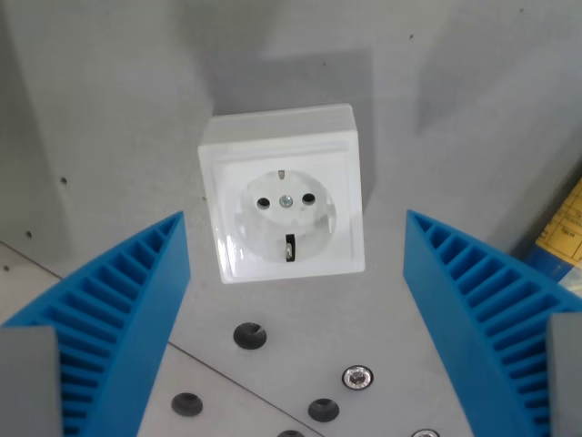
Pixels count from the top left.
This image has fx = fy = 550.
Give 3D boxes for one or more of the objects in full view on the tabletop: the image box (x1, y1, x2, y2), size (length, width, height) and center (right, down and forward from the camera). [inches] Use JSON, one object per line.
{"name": "white power socket", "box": [198, 105, 365, 283], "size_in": [2.4, 2.4, 1.9], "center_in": [-0.1, -0.5, 9.4]}

